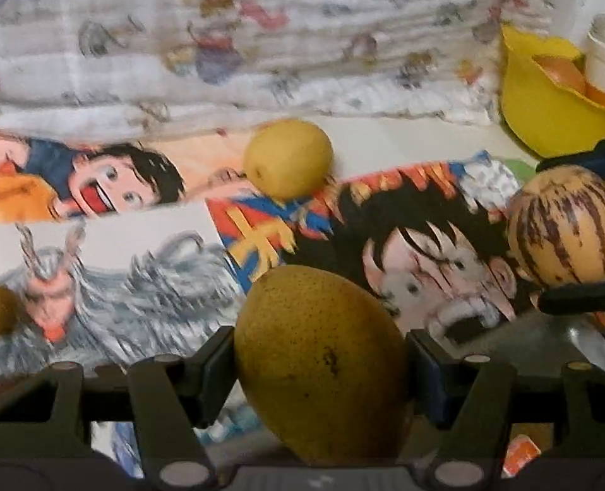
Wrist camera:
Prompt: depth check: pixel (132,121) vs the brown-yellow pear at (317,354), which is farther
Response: Pixel (132,121).

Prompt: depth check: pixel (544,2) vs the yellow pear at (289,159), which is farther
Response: Pixel (544,2).

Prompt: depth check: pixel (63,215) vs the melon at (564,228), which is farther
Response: Pixel (63,215).

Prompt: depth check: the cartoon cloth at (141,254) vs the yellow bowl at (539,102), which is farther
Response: The yellow bowl.

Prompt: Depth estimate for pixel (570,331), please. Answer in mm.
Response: 274 millimetres.

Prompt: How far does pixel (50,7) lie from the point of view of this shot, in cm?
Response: 24.4 centimetres.

